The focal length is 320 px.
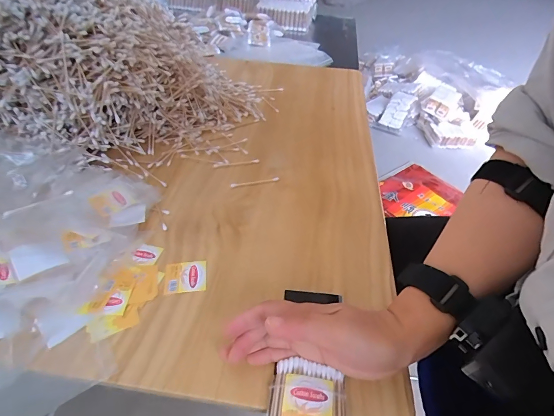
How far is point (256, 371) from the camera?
280 mm

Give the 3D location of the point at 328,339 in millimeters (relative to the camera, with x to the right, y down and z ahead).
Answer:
(36, 92, 223)

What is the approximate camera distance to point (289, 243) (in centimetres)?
38.6

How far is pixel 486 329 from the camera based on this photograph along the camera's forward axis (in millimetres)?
217

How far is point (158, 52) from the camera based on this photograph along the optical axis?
1.680ft

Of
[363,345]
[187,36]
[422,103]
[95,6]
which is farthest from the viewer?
[422,103]

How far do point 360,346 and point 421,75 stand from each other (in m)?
1.857

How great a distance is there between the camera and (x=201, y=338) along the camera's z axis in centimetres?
30.0

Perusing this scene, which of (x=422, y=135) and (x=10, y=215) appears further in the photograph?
(x=422, y=135)

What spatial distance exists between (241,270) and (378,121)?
56.94 inches

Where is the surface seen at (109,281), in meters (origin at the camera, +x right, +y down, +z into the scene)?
(-0.174, 0.077, 0.333)

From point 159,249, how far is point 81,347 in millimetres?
121

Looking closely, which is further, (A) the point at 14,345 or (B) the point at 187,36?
(B) the point at 187,36

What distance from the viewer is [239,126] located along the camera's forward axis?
23.11 inches

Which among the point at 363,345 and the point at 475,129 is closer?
the point at 363,345

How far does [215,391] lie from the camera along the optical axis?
26.8 cm

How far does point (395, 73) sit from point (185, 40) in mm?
1612

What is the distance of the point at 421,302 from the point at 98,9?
0.542m

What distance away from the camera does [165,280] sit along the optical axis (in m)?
0.345

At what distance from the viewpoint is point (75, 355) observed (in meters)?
0.286

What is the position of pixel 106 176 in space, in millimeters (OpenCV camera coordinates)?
(-238, -44, 447)

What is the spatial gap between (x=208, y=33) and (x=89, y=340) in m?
1.104

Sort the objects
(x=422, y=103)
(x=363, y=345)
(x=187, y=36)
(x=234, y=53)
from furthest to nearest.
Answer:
(x=422, y=103)
(x=234, y=53)
(x=187, y=36)
(x=363, y=345)
